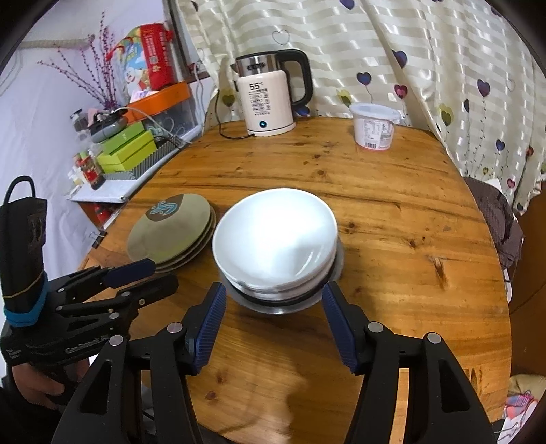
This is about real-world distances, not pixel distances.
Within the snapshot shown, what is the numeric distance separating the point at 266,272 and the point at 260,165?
28.2 cm

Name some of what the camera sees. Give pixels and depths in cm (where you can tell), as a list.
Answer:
- white electric kettle (269, 102): 46.4 cm
- white plastic tub (374, 127): 36.0 cm
- grey plate (338, 262)
- round wooden table (392, 221): 26.4 cm

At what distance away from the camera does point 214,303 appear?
9.3 cm

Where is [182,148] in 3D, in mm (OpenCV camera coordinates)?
(-329, -305, 671)

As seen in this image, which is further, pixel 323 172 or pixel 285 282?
pixel 323 172

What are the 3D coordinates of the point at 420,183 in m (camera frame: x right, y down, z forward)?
(0.275, -0.090, 0.311)

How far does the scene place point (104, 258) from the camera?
0.321 meters

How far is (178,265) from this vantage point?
10.11 inches

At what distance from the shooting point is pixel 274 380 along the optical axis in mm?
162

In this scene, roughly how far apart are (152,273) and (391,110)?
0.537 metres

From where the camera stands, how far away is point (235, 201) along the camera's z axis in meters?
0.352

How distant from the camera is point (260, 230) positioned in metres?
0.220

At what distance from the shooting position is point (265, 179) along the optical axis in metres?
0.382

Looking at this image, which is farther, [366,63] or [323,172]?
[366,63]

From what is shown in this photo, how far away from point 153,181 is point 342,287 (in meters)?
0.520

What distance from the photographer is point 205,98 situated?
0.700 metres

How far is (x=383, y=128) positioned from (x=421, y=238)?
255 millimetres

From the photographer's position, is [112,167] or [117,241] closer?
[117,241]
